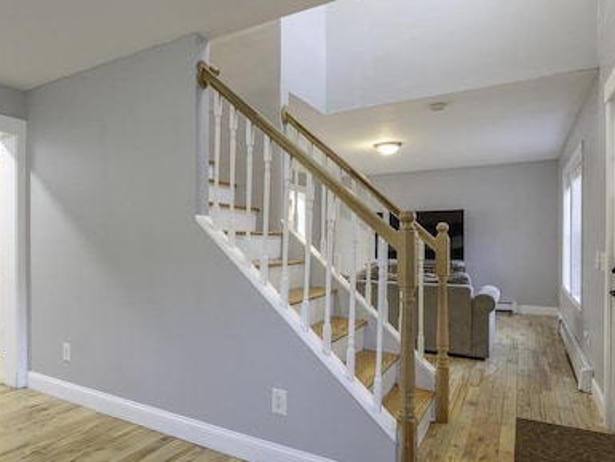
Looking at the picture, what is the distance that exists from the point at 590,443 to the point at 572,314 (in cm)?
256

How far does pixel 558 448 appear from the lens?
2463mm

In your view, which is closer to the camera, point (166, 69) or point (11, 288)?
point (166, 69)

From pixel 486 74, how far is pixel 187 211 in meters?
2.47

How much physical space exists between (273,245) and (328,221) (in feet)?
2.82

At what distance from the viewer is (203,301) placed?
228cm

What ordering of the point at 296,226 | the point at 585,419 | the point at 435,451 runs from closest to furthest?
1. the point at 435,451
2. the point at 585,419
3. the point at 296,226

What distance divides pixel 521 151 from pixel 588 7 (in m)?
3.18

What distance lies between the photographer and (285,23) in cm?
334

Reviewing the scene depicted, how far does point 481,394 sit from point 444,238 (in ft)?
4.24

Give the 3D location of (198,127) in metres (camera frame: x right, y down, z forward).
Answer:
(-0.60, -0.57, 2.35)

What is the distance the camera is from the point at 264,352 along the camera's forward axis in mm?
2128

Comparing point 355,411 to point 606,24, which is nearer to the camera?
point 355,411

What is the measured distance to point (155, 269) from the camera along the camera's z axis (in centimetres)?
245

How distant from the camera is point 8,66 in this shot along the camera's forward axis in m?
2.62

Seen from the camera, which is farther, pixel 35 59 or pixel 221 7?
pixel 35 59

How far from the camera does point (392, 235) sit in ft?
6.10

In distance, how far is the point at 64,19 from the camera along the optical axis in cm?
213

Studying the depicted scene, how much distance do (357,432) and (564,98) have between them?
3.29m

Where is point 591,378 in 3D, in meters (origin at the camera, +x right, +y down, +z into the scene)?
(2.00, 1.05, 3.33)

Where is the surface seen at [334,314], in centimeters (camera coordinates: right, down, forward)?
(17, 57, 300)

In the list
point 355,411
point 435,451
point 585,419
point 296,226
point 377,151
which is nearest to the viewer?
point 355,411

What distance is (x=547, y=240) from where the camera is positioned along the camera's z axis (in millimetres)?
7139
